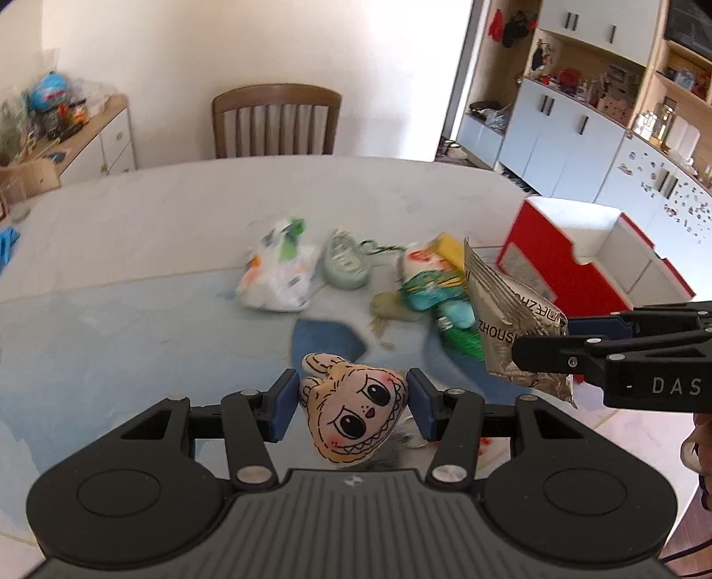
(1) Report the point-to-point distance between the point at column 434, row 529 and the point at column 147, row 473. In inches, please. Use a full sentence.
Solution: The distance separating the point at column 434, row 529 and the point at column 147, row 473 is roughly 2.2 inches.
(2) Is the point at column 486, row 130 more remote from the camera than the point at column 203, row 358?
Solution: yes
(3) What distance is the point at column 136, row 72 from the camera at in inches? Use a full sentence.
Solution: The camera's distance to the point at column 136, row 72 comes out to 27.0 inches.
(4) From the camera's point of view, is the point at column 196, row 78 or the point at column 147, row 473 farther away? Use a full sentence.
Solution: As for the point at column 147, row 473 and the point at column 196, row 78, the farther away is the point at column 196, row 78.
